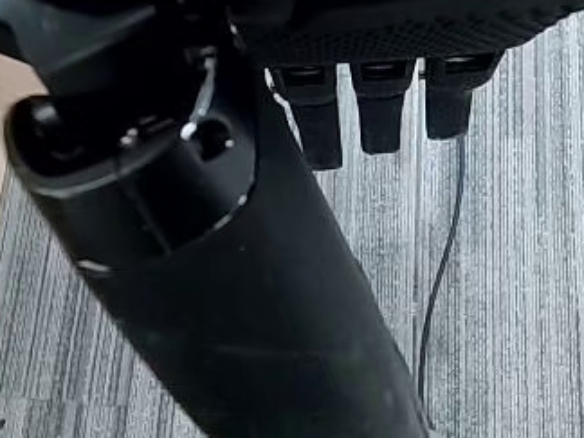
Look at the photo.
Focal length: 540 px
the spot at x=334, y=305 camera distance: 7.9 cm
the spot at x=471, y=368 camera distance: 52.8 cm
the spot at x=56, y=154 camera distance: 6.4 cm
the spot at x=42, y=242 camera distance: 64.9 cm
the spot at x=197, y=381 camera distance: 7.8 cm
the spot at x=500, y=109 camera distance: 57.9 cm
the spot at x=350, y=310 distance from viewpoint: 8.2 cm
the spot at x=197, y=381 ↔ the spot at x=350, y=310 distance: 2.4 cm
